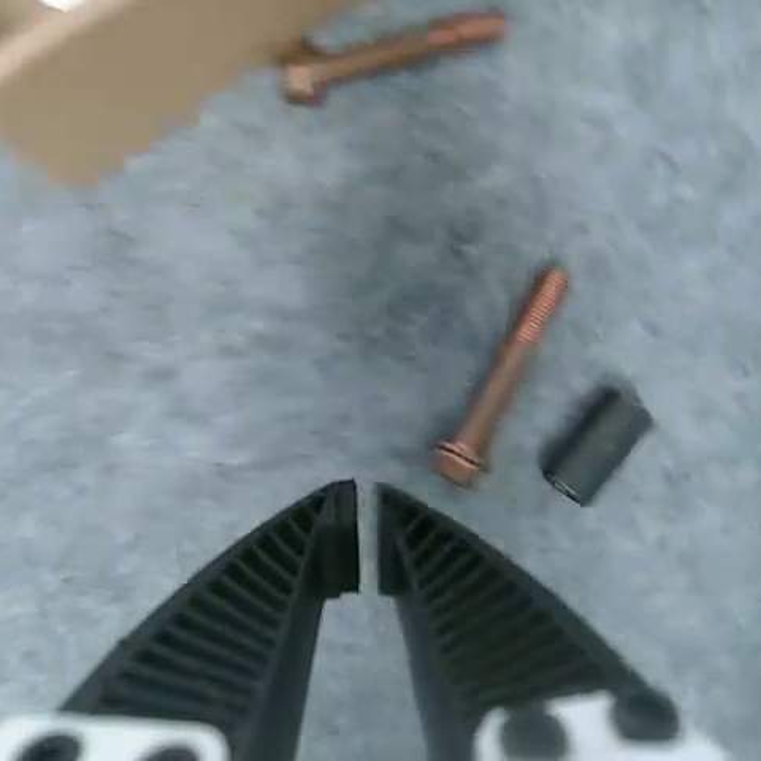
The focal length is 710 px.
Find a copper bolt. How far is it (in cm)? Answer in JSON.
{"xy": [460, 458], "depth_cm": 21.4}
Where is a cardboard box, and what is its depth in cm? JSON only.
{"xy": [80, 86], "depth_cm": 18.6}
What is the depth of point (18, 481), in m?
0.222
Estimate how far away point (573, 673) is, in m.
0.081
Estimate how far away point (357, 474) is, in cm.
22.6
